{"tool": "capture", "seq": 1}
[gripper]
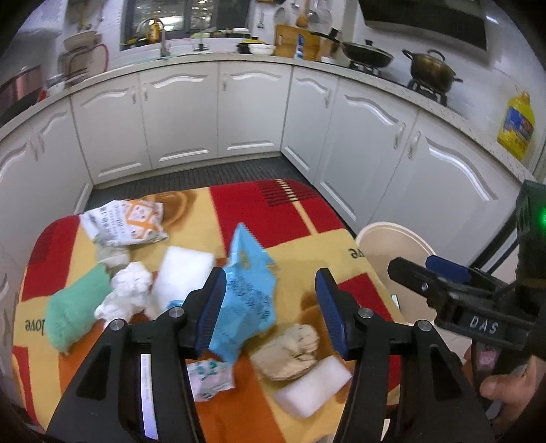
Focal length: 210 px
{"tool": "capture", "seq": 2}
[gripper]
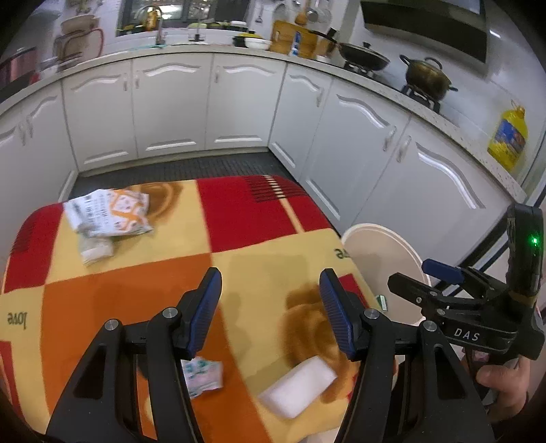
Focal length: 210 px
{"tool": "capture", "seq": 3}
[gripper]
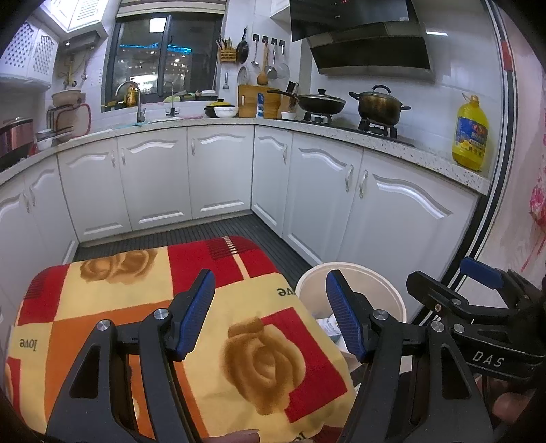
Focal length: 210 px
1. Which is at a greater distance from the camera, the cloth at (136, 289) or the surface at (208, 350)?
the cloth at (136, 289)
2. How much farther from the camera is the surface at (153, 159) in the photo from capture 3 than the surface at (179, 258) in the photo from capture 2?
87.4 centimeters
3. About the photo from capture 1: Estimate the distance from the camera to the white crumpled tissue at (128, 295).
14.5 centimeters
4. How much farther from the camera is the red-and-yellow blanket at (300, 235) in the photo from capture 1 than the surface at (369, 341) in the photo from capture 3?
23.1 centimeters
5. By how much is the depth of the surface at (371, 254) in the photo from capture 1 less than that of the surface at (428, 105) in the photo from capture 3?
26.6 centimeters
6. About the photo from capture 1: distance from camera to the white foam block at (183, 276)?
19.8 centimeters
